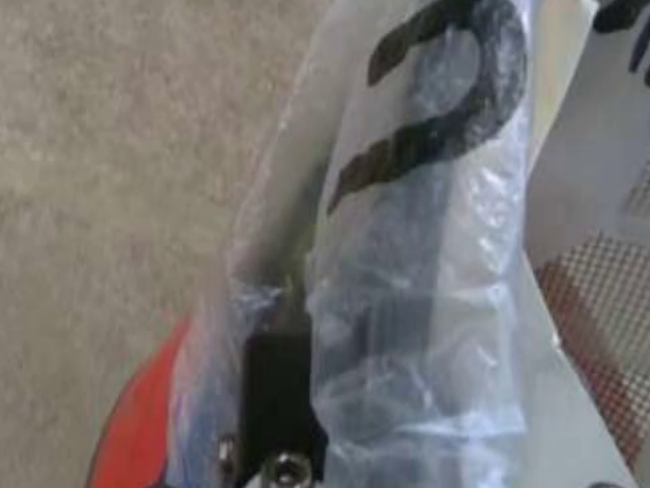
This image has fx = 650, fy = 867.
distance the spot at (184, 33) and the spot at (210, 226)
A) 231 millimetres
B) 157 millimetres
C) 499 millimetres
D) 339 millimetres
B
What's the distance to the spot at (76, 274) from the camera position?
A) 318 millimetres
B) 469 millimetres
B
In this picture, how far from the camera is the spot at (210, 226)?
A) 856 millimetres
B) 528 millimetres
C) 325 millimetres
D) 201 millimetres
B
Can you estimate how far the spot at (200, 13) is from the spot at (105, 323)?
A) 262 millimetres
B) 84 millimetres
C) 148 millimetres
A
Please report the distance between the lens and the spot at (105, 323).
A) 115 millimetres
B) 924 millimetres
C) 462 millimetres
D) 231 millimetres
C
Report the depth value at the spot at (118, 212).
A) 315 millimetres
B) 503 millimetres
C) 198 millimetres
B
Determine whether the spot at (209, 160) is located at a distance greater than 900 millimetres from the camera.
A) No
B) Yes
A
